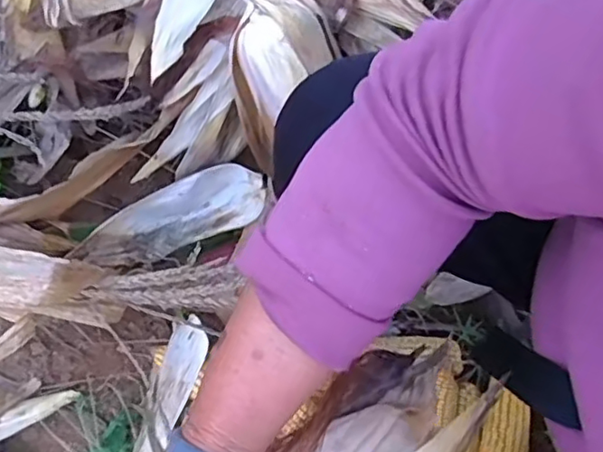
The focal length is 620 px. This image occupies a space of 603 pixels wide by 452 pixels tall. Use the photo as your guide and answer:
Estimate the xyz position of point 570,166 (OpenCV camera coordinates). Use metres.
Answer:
(0.106, -0.023, 0.249)

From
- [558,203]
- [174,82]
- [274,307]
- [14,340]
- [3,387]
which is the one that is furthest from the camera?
[3,387]

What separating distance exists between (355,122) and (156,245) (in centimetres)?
46.4

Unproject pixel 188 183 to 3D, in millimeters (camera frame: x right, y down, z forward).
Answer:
(-126, -47, 683)

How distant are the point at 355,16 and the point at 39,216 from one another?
0.388 meters

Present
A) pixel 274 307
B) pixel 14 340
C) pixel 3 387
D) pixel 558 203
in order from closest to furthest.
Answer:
pixel 558 203
pixel 274 307
pixel 14 340
pixel 3 387

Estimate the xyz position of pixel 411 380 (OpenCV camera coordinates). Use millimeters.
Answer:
(76, 107, 433)

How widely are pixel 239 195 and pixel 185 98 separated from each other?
0.425 feet

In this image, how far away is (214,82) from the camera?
2.195 ft

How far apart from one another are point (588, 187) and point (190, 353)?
0.572 meters

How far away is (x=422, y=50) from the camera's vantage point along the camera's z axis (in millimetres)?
296

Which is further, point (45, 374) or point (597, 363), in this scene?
point (45, 374)

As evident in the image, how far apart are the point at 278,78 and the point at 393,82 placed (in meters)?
0.311

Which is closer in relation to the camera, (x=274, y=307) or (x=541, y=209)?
(x=541, y=209)

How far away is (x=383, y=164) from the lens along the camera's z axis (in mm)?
298

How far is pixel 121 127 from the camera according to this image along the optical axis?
0.701m

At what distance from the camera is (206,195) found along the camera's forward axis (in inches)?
28.60

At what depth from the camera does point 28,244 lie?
2.119 feet

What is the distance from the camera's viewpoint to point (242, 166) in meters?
0.700

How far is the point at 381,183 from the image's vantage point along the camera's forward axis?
0.300m

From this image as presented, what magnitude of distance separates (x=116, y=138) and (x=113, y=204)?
90 mm

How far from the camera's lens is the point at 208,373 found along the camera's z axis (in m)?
0.323

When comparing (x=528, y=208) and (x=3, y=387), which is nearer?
(x=528, y=208)
